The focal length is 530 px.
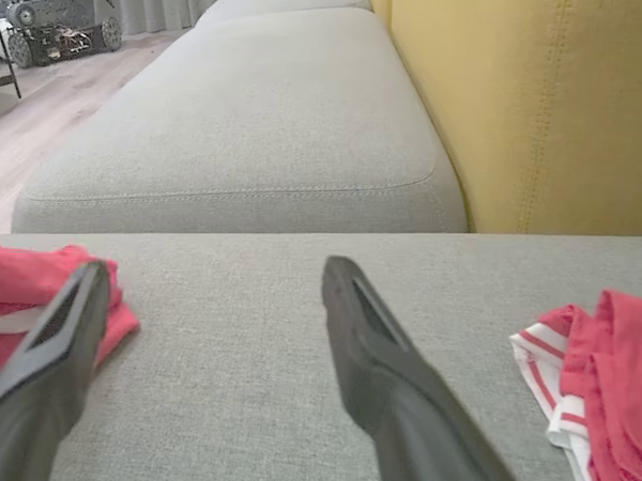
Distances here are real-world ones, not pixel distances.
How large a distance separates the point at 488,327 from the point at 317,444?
0.128m

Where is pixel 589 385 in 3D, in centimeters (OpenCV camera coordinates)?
(11.2, 6.2, 25.2)

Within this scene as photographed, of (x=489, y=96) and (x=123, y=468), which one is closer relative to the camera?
(x=123, y=468)

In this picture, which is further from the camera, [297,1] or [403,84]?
[297,1]

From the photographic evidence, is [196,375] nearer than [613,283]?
Yes

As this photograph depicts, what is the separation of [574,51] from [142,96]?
614 millimetres

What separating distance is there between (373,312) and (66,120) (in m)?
2.191

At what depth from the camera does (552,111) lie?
1.669ft

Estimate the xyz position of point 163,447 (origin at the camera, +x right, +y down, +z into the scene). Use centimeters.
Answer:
(-7.5, 10.0, 24.5)

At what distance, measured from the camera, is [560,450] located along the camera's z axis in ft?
0.831

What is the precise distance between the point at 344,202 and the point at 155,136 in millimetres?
275

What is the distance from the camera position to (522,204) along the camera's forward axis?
56.6 cm

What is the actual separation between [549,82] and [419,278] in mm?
243

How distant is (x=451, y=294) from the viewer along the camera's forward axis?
0.353 metres

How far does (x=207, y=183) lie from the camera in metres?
0.602

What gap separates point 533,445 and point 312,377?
0.335 ft

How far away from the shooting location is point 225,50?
105.2 centimetres

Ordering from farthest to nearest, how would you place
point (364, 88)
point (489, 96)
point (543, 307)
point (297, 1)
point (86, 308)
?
point (297, 1)
point (364, 88)
point (489, 96)
point (543, 307)
point (86, 308)

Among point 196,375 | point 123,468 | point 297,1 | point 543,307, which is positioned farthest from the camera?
point 297,1

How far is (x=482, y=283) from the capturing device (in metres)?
0.366

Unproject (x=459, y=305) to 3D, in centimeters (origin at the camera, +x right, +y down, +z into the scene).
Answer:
(8.1, 3.9, 34.2)

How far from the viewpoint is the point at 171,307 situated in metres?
0.338

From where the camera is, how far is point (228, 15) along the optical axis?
1.612m
